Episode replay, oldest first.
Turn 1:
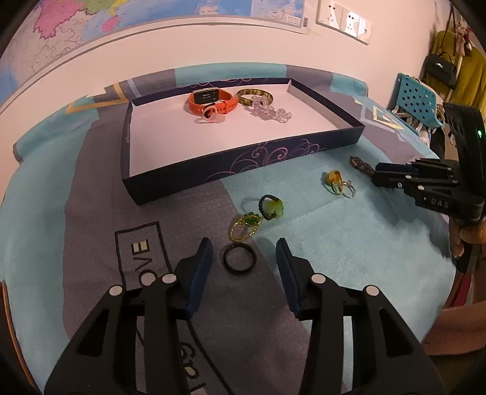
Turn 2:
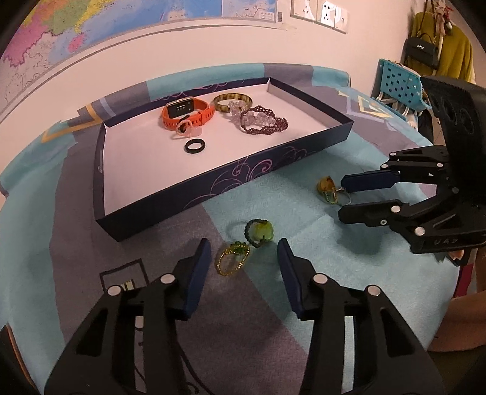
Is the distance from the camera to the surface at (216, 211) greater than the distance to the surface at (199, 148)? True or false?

false

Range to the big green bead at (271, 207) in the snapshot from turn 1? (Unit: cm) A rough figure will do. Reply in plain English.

Estimated at 14cm.

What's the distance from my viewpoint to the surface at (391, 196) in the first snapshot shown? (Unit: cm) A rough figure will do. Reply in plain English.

Depth: 17cm.

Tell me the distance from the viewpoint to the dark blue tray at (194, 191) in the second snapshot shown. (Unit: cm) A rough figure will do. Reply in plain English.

About 14cm.

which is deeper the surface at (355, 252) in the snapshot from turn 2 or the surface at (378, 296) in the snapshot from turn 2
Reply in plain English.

The surface at (355, 252) in the snapshot from turn 2 sits farther back.

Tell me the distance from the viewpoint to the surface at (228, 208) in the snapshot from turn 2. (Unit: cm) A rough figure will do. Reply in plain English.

15cm.

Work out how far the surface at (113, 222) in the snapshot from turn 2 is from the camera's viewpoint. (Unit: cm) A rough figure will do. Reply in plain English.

About 11cm.

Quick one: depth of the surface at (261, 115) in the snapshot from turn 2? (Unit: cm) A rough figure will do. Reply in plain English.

22cm.

